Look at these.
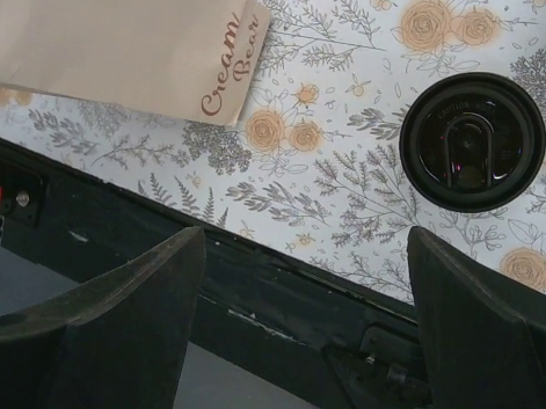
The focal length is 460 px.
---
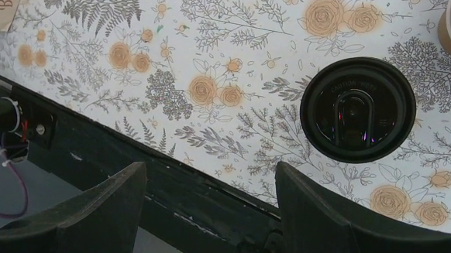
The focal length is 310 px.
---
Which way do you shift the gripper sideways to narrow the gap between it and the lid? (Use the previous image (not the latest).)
right
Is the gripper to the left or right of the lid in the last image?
left
